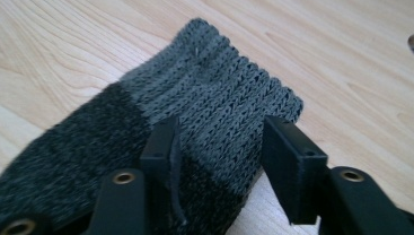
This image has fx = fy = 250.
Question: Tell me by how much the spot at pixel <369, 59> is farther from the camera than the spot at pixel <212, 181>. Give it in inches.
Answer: 4.2 inches

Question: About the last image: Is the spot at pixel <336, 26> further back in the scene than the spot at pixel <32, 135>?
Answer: yes

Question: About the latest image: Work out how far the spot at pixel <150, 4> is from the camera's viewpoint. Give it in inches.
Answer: 8.2 inches

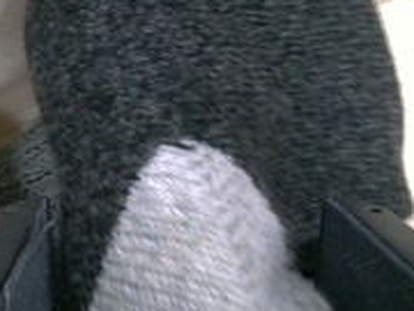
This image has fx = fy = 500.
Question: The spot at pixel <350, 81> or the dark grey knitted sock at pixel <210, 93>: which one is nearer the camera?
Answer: the dark grey knitted sock at pixel <210, 93>

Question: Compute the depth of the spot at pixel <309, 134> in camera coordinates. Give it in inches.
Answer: 5.3 inches

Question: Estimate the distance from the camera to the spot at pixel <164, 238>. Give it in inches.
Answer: 4.0 inches

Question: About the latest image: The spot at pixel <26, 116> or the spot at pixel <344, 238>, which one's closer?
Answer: the spot at pixel <344, 238>

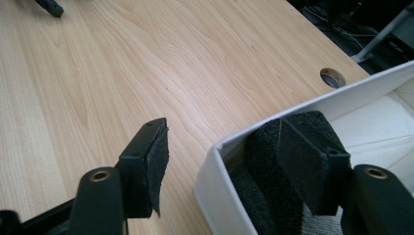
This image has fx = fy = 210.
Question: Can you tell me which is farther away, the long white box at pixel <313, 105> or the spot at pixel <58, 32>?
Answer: the spot at pixel <58, 32>

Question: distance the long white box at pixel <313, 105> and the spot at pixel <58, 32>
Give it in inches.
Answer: 14.6 inches

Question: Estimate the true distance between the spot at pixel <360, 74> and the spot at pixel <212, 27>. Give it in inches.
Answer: 11.7 inches

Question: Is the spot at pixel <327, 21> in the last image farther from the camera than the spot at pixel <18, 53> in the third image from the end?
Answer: yes

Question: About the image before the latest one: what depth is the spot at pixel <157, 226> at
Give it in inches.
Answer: 4.0 inches

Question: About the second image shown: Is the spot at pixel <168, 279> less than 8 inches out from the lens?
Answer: yes

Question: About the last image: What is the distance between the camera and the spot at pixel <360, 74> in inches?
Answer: 15.8 inches

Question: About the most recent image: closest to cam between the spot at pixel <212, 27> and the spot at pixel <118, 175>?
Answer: the spot at pixel <118, 175>

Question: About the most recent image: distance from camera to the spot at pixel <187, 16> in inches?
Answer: 15.7 inches

